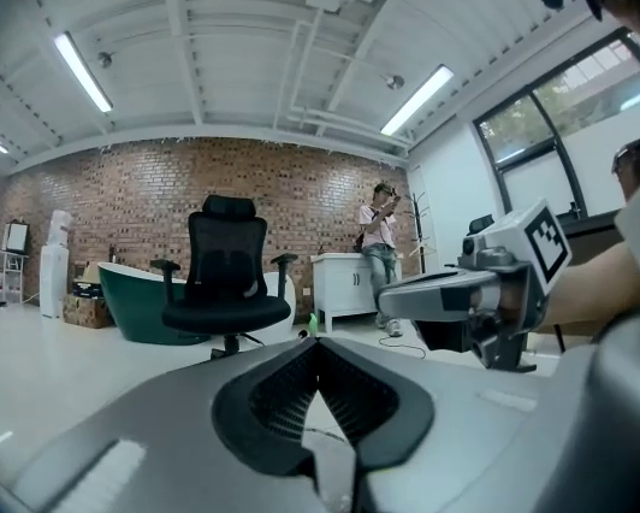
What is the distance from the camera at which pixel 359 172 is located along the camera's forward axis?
2711 millimetres

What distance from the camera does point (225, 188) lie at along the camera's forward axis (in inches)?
80.04

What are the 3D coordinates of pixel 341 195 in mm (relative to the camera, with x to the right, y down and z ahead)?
(303, -877, 2532)

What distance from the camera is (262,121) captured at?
7.614 feet

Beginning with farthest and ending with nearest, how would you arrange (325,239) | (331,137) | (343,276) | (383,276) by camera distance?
(331,137) → (325,239) → (343,276) → (383,276)

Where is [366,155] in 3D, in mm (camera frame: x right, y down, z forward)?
(783, -1698, 2788)

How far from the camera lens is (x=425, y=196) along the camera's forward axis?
2654mm

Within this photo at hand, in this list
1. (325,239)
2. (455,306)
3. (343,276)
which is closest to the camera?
(455,306)

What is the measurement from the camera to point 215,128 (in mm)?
2045

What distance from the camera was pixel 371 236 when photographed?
6.229 ft

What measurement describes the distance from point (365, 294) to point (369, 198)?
1.565 meters

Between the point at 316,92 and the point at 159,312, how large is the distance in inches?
118.55

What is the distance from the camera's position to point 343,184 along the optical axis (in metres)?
2.576

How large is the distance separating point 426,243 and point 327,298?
1774 mm

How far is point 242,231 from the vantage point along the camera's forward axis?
1.151 m

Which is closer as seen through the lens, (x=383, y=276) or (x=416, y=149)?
(x=383, y=276)

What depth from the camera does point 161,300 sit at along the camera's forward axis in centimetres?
114.8

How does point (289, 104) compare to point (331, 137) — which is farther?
point (331, 137)

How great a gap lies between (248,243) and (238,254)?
0.323 feet

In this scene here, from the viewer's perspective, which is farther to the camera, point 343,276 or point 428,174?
point 428,174

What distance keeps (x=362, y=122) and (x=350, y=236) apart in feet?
5.535

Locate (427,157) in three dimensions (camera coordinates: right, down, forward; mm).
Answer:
(1772, -1630, 2514)

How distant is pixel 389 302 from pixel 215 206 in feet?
4.195
